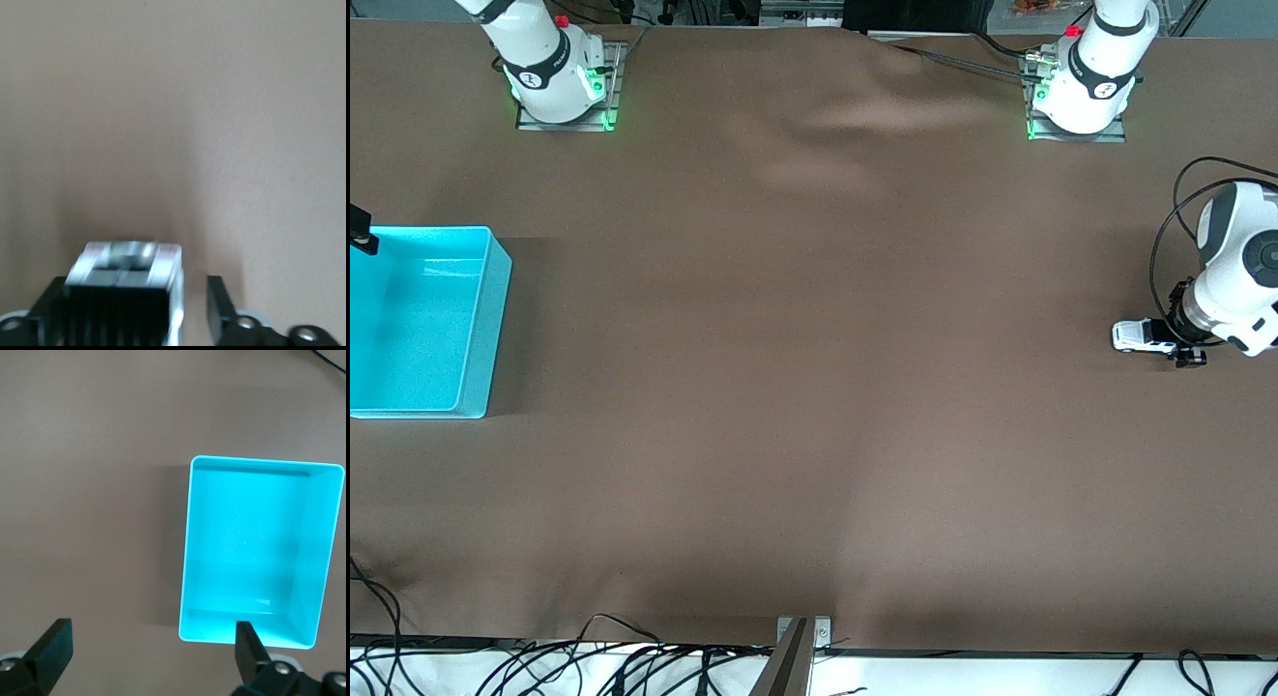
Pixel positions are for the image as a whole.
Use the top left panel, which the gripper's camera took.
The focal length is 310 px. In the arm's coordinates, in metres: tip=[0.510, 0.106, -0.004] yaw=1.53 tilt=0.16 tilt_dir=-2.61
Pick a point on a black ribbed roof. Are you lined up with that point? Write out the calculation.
Black ribbed roof: at (120, 321)
Spot straight below the gripper: (137, 288)
Offset right in the picture ≈ 0.000 m
Offset up in the picture ≈ 0.001 m
Picture right, in the arm's axes = (cos(yaw), sin(yaw)) = (cos(1.53), sin(1.53)) = (0.041, 0.999)
Picture up, in the arm's axes = (-sin(yaw), cos(yaw)) = (-0.999, 0.041)
Move = offset right * picture right + offset up * picture up = 0.000 * (0.041, 0.999) + 0.001 * (-0.999, 0.041) = (-0.001, 0.000) m
Target = tip + move = (0.510, 0.106) + (-0.001, 0.000) = (0.509, 0.106) m
Length of the move = sqrt((-0.001)^2 + 0.000^2) = 0.001 m
Lined up (within 0.02 m)? 0.001 < 0.02, so yes
